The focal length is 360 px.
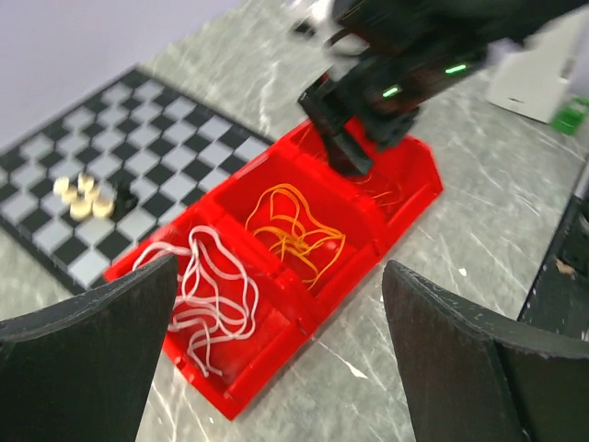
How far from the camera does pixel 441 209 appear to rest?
477mm

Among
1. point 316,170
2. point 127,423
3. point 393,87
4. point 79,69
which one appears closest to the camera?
point 127,423

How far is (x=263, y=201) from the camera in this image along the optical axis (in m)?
0.463

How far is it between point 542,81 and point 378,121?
362 mm

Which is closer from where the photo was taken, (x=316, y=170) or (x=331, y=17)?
(x=331, y=17)

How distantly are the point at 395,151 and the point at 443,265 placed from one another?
15.3 cm

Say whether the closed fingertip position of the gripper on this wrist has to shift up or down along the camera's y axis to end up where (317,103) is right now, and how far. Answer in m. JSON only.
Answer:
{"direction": "up", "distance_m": 0.129}

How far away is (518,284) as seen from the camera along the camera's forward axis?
1.380 ft

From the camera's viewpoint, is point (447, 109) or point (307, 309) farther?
point (447, 109)

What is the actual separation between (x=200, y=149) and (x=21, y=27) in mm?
284

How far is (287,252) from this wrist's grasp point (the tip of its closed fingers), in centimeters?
28.4

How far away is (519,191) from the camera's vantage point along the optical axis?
49.2 cm

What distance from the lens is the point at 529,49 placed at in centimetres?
51.1

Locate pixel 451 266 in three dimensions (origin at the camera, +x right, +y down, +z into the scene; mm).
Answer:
(191, 52, 432)

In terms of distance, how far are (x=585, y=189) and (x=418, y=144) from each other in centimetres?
27.0

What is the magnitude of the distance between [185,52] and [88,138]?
260 millimetres

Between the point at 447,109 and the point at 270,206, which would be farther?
the point at 447,109

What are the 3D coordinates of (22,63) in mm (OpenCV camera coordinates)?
(-380, -224, 500)

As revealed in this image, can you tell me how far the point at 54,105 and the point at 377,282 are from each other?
0.555m

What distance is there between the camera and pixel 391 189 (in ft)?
1.596

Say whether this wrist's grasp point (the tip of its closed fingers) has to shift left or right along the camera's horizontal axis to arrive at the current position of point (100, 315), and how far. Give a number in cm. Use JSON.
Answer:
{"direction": "left", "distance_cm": 4.3}

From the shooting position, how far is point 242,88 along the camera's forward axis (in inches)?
23.81

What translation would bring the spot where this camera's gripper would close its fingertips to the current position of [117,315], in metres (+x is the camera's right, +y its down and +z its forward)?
(-0.042, 0.008, -0.051)

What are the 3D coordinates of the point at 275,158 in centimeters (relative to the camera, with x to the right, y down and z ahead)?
(-2.1, -7.7, 43.2)

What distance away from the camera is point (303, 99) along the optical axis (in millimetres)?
341

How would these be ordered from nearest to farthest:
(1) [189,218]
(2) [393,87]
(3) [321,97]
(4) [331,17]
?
(4) [331,17]
(2) [393,87]
(3) [321,97]
(1) [189,218]

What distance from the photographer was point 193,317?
385 mm
